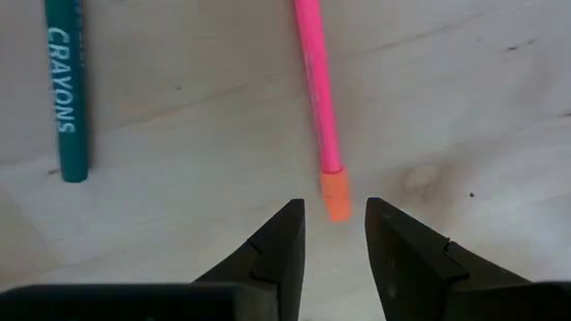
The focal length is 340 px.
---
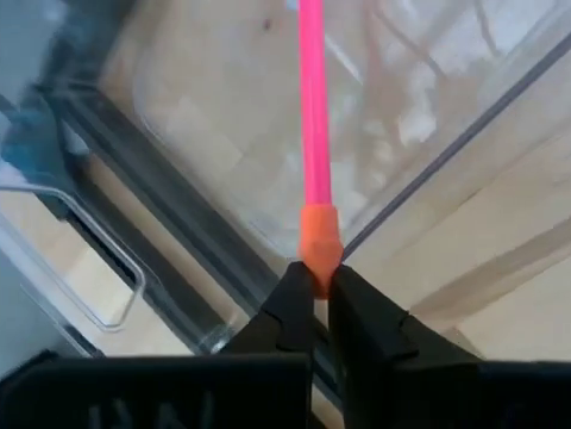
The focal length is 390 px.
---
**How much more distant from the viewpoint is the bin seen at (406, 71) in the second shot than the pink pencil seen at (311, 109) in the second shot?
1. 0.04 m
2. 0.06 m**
2

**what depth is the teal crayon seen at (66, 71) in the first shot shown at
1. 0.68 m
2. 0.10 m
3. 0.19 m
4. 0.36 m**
2

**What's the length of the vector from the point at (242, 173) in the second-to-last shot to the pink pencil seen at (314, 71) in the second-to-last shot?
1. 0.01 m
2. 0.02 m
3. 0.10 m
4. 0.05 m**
4

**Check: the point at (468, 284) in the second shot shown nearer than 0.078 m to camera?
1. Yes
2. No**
2

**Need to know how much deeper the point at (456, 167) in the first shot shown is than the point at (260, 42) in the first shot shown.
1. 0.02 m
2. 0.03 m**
2

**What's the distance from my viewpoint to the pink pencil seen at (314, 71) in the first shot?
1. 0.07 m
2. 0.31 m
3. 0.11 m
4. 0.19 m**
3

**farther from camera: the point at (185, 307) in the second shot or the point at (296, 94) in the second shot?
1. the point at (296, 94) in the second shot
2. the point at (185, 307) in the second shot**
2

